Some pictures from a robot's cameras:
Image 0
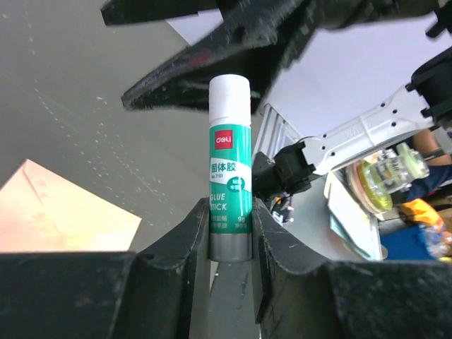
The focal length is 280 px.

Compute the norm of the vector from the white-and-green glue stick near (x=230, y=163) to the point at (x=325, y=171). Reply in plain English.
The Euclidean distance from the white-and-green glue stick near (x=230, y=163) to the point at (x=325, y=171) measures 40.8 centimetres.

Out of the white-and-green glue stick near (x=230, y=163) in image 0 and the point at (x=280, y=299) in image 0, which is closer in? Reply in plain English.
Weighing the white-and-green glue stick near (x=230, y=163) in image 0 against the point at (x=280, y=299) in image 0 for camera distance, the nearer is the point at (x=280, y=299) in image 0.

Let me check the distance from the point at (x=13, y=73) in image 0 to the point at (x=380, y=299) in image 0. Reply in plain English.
The actual distance between the point at (x=13, y=73) in image 0 and the point at (x=380, y=299) in image 0 is close to 48.2 centimetres.

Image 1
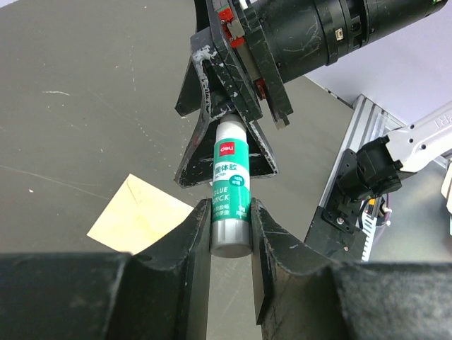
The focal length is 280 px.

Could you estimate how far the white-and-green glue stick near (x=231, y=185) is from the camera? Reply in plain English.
In camera coordinates, the white-and-green glue stick near (x=231, y=185) has a depth of 13.9 centimetres.

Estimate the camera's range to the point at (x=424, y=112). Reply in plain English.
From the look of it, the point at (x=424, y=112) is 71.5 centimetres from the camera.

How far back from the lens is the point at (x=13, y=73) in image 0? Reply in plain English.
Measured from the camera, the point at (x=13, y=73) in image 0 is 37.0 centimetres away.

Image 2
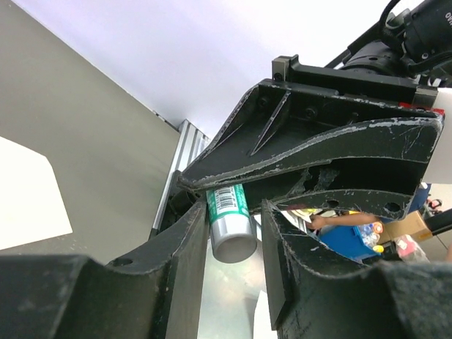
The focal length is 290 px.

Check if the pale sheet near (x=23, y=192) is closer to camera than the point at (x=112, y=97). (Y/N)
Y

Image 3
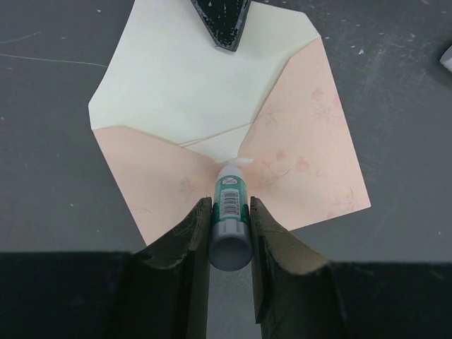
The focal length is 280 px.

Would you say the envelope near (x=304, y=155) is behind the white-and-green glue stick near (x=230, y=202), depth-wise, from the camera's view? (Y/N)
Y

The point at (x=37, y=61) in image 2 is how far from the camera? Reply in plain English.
The estimated depth of the point at (x=37, y=61) in image 2 from the camera is 56.1 centimetres.

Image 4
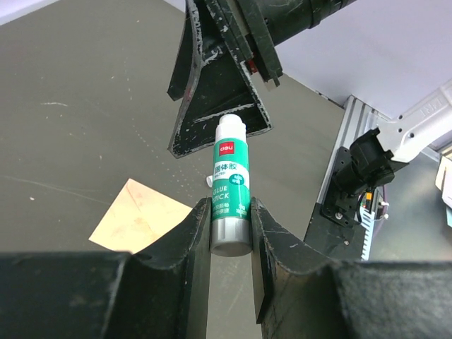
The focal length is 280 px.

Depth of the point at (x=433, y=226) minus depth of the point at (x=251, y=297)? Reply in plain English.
With the point at (x=251, y=297) set to zero depth, the point at (x=433, y=226) sits at 19.6 centimetres.

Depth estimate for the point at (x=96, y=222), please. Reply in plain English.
The depth at the point at (x=96, y=222) is 40.4 centimetres.

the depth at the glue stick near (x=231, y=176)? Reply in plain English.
From the look of it, the glue stick near (x=231, y=176) is 14.5 centimetres from the camera.

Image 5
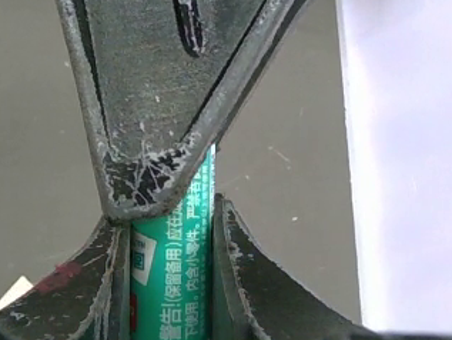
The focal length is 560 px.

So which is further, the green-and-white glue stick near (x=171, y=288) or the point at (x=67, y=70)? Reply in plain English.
Of the green-and-white glue stick near (x=171, y=288) and the point at (x=67, y=70), the more remote from the camera is the point at (x=67, y=70).

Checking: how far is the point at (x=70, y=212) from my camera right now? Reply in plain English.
The camera sees the point at (x=70, y=212) at a depth of 49.5 centimetres.

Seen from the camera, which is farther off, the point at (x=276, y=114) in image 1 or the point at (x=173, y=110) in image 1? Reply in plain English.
For the point at (x=276, y=114) in image 1 versus the point at (x=173, y=110) in image 1, the deeper object is the point at (x=173, y=110) in image 1.

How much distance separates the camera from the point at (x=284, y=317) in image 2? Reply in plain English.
From the lens, the point at (x=284, y=317) in image 2 is about 8.5 centimetres away.

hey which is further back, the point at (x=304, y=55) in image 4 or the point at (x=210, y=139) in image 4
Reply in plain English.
Seen from the camera, of the point at (x=304, y=55) in image 4 and the point at (x=210, y=139) in image 4 the further one is the point at (x=304, y=55) in image 4.

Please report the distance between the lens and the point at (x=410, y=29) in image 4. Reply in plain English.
The point at (x=410, y=29) in image 4 is at a depth of 60.7 centimetres.

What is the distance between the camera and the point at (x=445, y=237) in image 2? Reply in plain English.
Measured from the camera, the point at (x=445, y=237) in image 2 is 388.5 centimetres away.

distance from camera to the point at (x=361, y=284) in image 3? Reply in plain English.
The photo places the point at (x=361, y=284) in image 3 at a depth of 3.9 centimetres.

